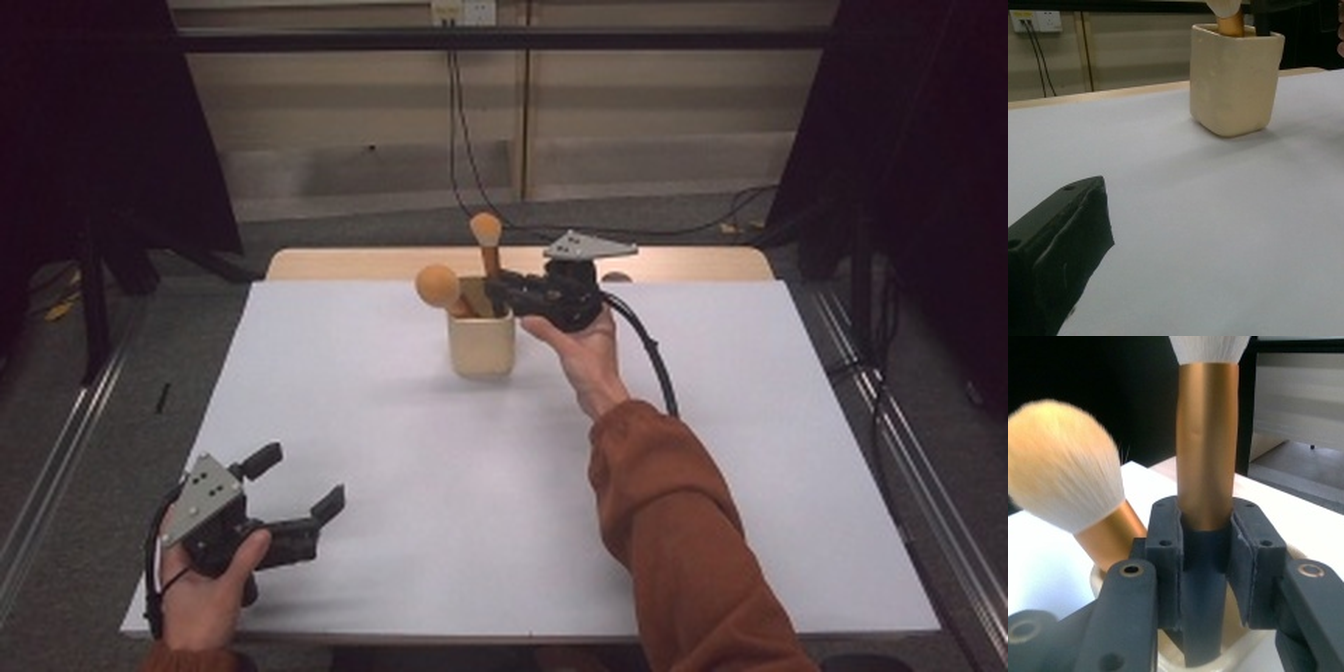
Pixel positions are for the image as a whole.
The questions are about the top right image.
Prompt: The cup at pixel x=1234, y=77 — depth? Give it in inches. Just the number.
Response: 12.0

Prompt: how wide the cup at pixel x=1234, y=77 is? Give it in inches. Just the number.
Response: 3.8

